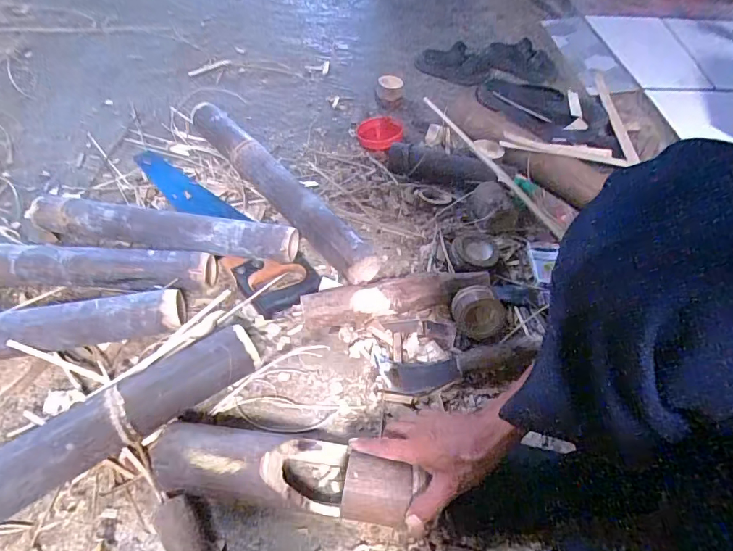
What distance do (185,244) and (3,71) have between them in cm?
66.7

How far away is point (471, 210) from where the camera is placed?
784 mm

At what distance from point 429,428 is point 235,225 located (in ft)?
1.324

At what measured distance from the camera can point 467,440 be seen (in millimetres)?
463

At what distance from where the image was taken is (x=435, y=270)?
747 mm

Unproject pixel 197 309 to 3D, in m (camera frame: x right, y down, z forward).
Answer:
(-0.259, 0.052, 0.676)

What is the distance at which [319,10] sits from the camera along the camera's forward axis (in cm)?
119.9

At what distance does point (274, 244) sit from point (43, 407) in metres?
0.366

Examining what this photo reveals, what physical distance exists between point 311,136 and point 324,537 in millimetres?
722

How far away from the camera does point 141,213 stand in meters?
0.680

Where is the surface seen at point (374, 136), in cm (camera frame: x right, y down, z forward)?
(1.8, -29.2, 93.0)

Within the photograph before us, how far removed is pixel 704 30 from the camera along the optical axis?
105.2 centimetres

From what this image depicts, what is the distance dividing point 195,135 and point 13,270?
1.317ft

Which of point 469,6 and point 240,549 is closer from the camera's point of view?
point 240,549

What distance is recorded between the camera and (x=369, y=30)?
1.224 metres

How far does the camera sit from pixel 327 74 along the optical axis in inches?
41.29

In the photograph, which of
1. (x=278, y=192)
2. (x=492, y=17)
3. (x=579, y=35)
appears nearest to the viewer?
(x=278, y=192)

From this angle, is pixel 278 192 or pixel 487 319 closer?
pixel 487 319

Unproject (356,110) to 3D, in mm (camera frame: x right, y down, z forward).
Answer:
(-22, -368, 986)

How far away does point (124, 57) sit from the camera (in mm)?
998

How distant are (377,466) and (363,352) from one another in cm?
17.8

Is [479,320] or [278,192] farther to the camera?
[278,192]

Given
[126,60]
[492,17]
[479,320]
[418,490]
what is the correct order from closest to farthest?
[418,490] < [479,320] < [126,60] < [492,17]
